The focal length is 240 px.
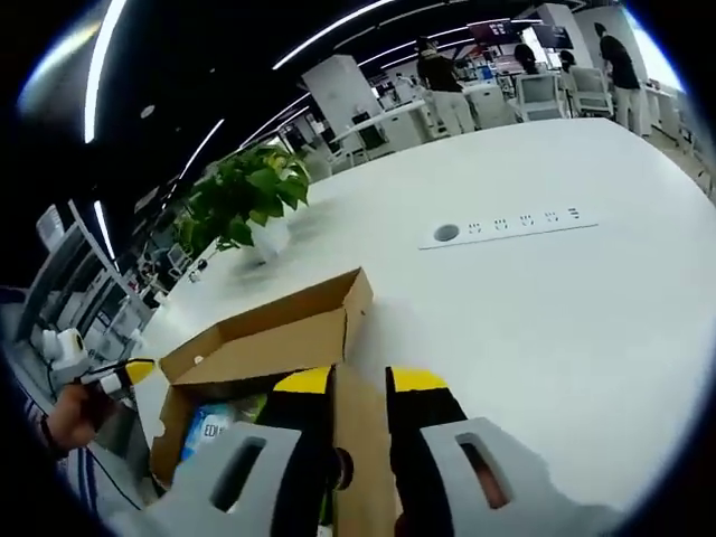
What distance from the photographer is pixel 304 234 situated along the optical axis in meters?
0.620

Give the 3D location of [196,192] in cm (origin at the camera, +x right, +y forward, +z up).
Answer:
(-36.0, 41.4, 15.8)

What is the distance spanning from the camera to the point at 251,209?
478mm

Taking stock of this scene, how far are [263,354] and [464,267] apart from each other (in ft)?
0.874

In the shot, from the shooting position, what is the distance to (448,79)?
5.537 ft

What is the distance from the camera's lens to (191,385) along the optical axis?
0.215 m

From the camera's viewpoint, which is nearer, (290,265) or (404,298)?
(404,298)

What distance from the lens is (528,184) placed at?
0.331m

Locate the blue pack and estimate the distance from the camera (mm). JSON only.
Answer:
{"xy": [213, 425], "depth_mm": 205}

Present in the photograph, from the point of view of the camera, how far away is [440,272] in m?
0.295

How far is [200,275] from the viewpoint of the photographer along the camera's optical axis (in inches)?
36.89

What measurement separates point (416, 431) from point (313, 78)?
6078 millimetres

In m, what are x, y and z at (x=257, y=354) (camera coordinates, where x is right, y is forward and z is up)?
(-0.120, 0.247, -0.107)

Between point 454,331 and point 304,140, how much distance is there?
5962 mm

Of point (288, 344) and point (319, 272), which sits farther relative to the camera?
point (319, 272)

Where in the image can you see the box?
[263, 336]

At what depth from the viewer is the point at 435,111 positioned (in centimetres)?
209.4

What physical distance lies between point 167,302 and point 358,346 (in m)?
1.352

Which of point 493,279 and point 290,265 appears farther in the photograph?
point 290,265
